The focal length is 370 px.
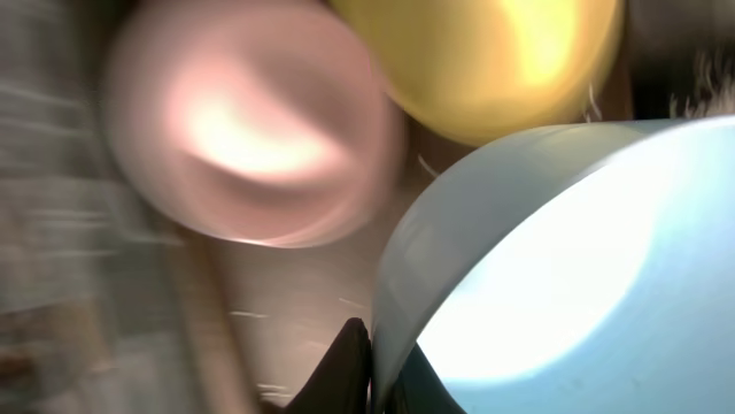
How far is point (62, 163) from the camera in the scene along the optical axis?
0.649 ft

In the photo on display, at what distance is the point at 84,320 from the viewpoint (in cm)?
21.3

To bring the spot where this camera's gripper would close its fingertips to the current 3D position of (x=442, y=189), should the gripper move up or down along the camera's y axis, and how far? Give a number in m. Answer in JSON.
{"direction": "up", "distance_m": 0.039}

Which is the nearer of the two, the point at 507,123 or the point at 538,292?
the point at 538,292

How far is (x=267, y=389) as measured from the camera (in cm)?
24.1

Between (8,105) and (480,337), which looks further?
(8,105)

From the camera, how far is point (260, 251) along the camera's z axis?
232 mm

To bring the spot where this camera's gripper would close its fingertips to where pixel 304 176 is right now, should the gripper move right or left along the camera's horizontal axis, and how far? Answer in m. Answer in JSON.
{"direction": "left", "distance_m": 0.040}

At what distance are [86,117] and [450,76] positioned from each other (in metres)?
0.212

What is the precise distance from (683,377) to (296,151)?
0.665ft

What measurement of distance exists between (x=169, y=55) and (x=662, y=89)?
13.24 inches

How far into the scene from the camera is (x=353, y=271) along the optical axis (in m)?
0.246

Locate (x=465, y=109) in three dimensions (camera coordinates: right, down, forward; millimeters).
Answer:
(63, -65, 247)

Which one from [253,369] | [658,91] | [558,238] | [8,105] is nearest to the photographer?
[558,238]

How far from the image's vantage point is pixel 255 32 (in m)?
0.217

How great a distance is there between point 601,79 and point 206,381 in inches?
13.00

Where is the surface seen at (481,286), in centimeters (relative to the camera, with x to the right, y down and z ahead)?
(3.7, 2.6, 12.5)

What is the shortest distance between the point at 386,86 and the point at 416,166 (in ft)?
0.177

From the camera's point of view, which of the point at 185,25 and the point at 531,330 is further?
the point at 185,25

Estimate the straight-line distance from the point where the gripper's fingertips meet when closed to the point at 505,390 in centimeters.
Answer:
6.4

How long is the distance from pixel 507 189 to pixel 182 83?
200 mm

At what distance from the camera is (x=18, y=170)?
19.3 cm

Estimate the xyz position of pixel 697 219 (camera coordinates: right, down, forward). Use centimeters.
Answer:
(9.4, 0.3, 10.6)

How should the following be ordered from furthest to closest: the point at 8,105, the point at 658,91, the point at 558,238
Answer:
the point at 658,91 → the point at 8,105 → the point at 558,238

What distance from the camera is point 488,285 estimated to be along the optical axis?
12.5 cm

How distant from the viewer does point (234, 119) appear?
0.219m

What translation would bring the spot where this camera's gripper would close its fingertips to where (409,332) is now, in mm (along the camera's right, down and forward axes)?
(8, -11, -26)
